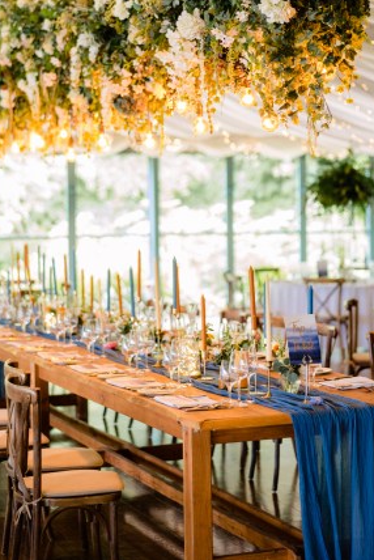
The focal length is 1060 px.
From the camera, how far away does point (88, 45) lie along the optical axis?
6.60 meters

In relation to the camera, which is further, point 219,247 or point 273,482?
point 219,247

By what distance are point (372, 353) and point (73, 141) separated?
2.98m

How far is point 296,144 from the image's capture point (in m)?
13.8

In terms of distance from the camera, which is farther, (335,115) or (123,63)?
(335,115)

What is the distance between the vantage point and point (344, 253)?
49.2 feet

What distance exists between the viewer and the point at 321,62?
16.6 ft

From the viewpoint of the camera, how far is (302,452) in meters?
4.36

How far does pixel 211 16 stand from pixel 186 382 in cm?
184

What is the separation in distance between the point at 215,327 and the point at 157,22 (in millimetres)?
1803

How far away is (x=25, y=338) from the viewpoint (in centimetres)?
731

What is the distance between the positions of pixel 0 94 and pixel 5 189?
5310 millimetres

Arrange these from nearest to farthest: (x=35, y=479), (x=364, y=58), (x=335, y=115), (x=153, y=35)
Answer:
(x=35, y=479) < (x=153, y=35) < (x=364, y=58) < (x=335, y=115)

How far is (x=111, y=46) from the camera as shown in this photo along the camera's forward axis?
6524 mm

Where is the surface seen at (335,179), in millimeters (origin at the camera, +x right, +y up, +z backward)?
(1809, 1219, -12905)

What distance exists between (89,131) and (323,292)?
4809 millimetres

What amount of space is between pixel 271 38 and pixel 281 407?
5.70 feet

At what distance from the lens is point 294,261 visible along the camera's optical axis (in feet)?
48.8

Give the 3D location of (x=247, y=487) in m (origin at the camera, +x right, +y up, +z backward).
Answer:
(0.37, -1.26, -6.55)

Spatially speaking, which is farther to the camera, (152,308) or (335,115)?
(335,115)

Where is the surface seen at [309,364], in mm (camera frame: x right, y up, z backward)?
(557, -384, -4857)

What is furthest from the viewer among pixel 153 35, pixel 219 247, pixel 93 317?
pixel 219 247

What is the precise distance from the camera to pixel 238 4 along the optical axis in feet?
16.5
